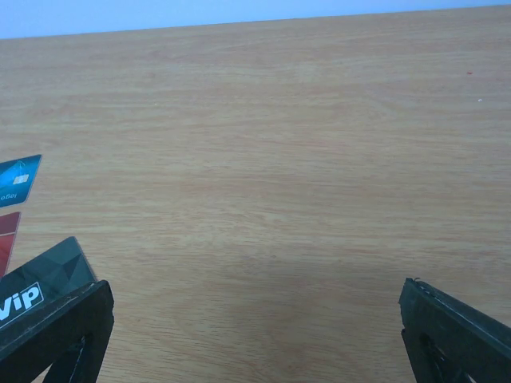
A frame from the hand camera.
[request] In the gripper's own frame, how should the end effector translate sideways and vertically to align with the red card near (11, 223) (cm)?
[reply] Shift 16.9 cm to the left and 4.3 cm down.
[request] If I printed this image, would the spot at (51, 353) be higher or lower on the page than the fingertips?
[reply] In the image, the spot at (51, 353) appears lower than the fingertips.
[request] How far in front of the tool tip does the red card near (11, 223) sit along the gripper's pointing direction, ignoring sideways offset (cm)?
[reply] 11.0 cm.
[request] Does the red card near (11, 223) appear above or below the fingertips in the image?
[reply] In the image, the red card near (11, 223) is above the fingertips.
